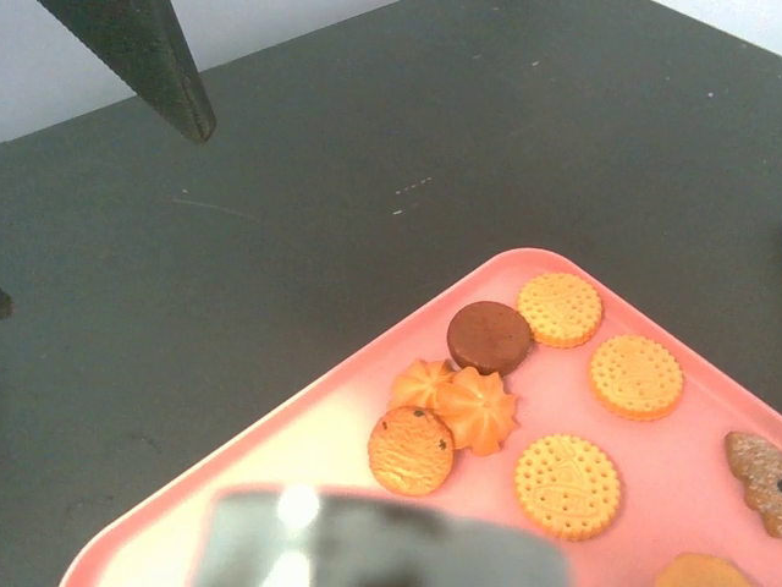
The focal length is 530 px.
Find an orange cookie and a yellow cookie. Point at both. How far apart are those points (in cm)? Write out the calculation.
Orange cookie: pixel (411, 437), depth ≈ 25.0 cm
Yellow cookie: pixel (566, 477), depth ≈ 24.1 cm
Gap in the image plane ≈ 7.3 cm
Depth gap = 25.0 - 24.1 = 0.9 cm
Distance = √(gap in the image plane² + depth gap²) = √(7.3² + 0.9²) = 7.4 cm
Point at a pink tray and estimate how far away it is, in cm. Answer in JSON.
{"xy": [684, 514], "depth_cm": 23.8}
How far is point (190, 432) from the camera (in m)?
0.273
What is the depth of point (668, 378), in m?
0.269
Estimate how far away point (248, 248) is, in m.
0.354
